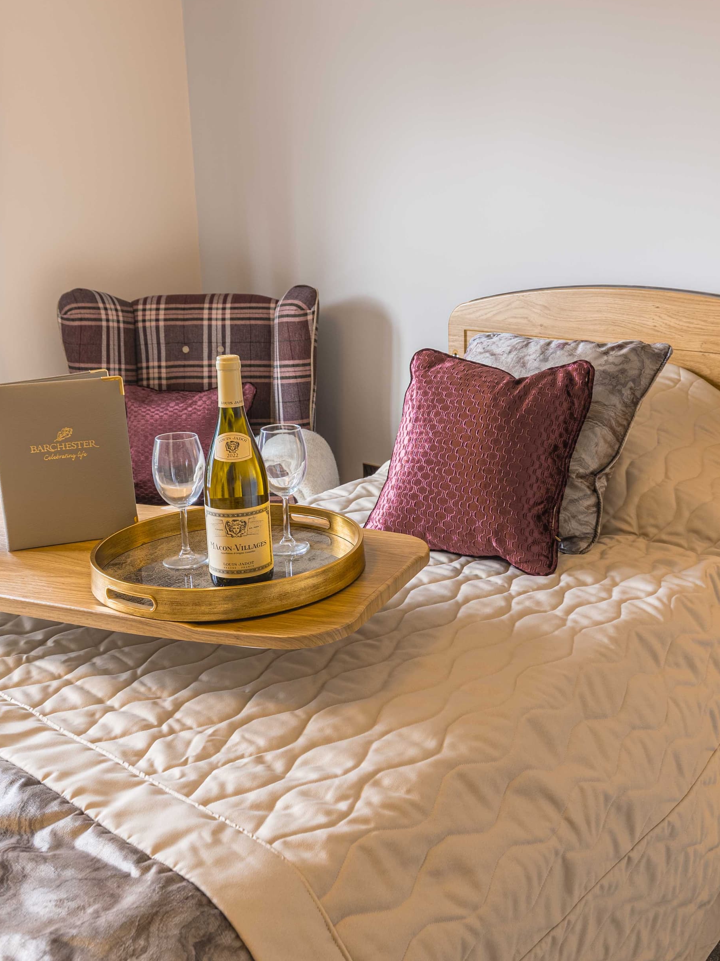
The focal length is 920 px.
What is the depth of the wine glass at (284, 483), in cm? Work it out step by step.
Opposite edges: (279, 423), (297, 556)
Actual span ≈ 20.8 cm
Span in the image = √((297 − 279)² + (556 − 423)²) = 134 px
Depth = focal length × actual span / span in the image = 920 × 20.8 / 134 = 142.8 cm
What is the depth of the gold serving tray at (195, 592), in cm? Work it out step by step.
Opposite edges: (90, 571), (364, 555)
Actual span ≈ 38.6 cm
Span in the image = √((364 − 90)² + (571 − 555)²) = 274 px
Depth = focal length × actual span / span in the image = 920 × 38.6 / 274 = 129.6 cm
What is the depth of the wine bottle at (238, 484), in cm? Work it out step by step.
Opposite edges: (227, 353), (243, 585)
Actual span ≈ 30.7 cm
Span in the image = √((243 − 227)² + (585 − 353)²) = 233 px
Depth = focal length × actual span / span in the image = 920 × 30.7 / 233 = 121.2 cm
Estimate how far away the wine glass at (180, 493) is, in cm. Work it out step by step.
Opposite edges: (178, 431), (180, 569)
Actual span ≈ 19.8 cm
Span in the image = √((180 − 178)² + (569 − 431)²) = 138 px
Depth = focal length × actual span / span in the image = 920 × 19.8 / 138 = 132.0 cm
